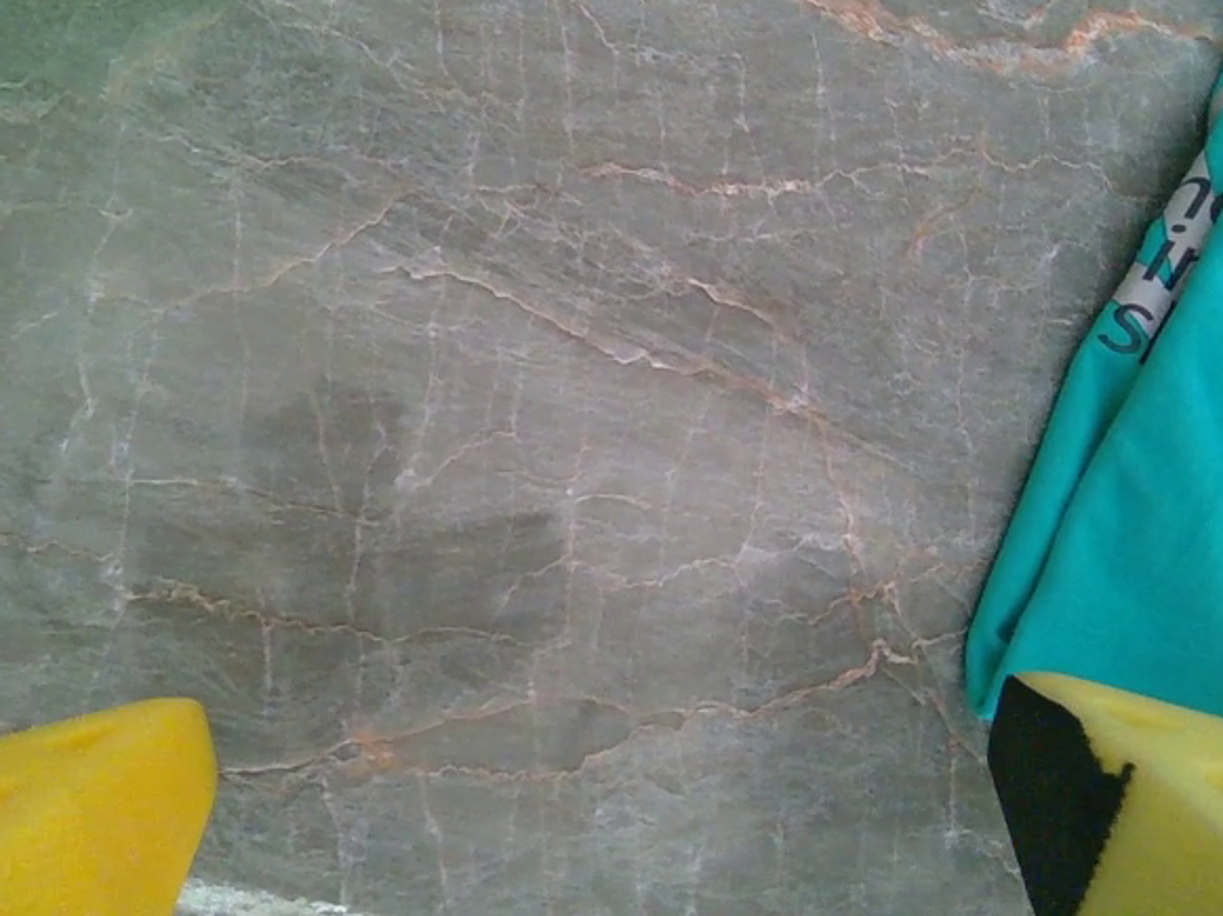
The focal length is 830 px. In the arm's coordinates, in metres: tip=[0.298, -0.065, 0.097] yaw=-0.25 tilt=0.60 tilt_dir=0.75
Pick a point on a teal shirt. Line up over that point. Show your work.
Teal shirt: pixel (1167, 516)
Spot straight below the gripper: (459, 596)
Gap right in the picture: about 0.177 m
Gap up in the picture: about 0.011 m
Picture right, in the arm's axes = (cos(yaw), sin(yaw)) = (cos(-0.25), sin(-0.25)) = (0.969, -0.247)
Picture up, in the arm's axes = (-sin(yaw), cos(yaw)) = (0.247, 0.969)
Move = gap right * picture right + gap up * picture up = 0.177 * (0.969, -0.247) + 0.011 * (0.247, 0.969) = (0.174, -0.033) m
Goal = tip + move = (0.298, -0.065) + (0.174, -0.033) = (0.472, -0.098) m
Length of the move = sqrt(0.174^2 + (-0.033)^2) = 0.177 m
Lined up already (within 0.02 m)? 0.177 >= 0.02, so no
